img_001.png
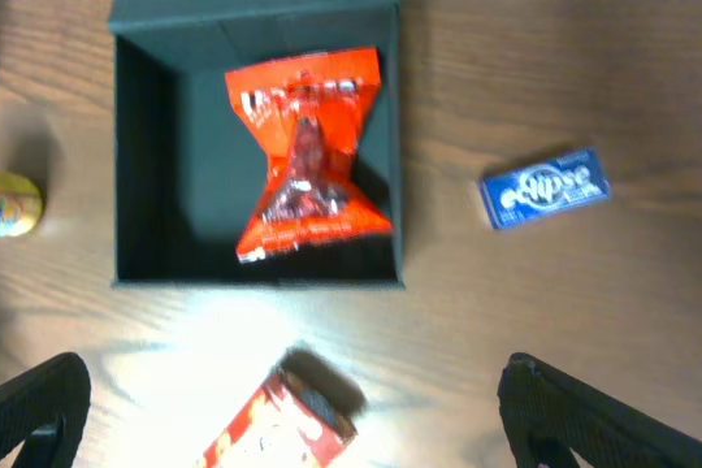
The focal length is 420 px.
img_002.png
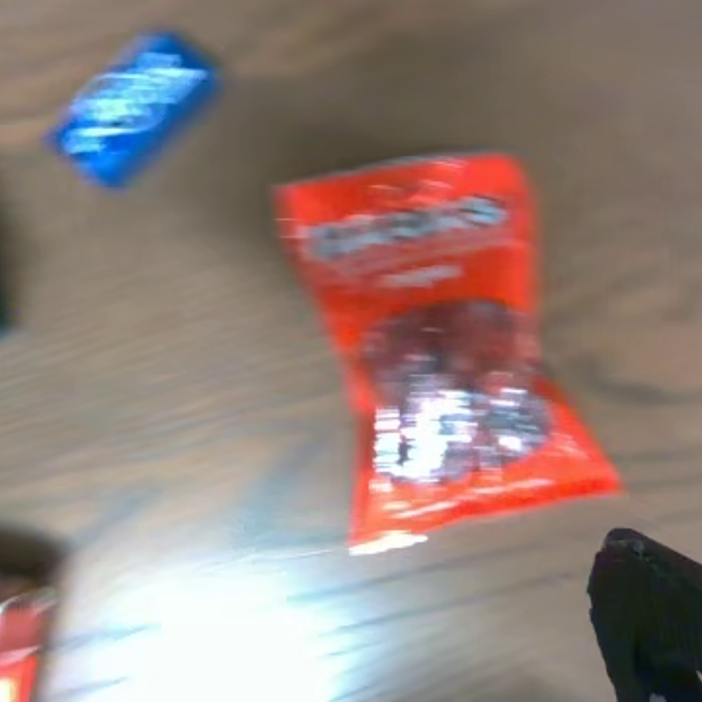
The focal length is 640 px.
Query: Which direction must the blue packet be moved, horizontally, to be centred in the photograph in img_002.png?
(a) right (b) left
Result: a
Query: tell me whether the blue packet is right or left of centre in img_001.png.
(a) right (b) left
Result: a
